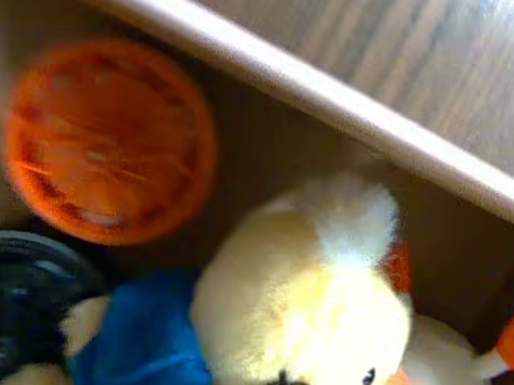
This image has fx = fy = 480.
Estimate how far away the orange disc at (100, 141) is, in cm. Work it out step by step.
Real span ≈ 5.2 cm
Opposite edges: (5, 141), (216, 141)
Span in the image = 216 − 5 = 211 px
Depth = focal length × real span / span in the image = 480 × 5.2 / 211 = 11.8 cm
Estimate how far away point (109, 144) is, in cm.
12.4
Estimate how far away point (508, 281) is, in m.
0.173
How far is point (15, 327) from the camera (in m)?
0.131
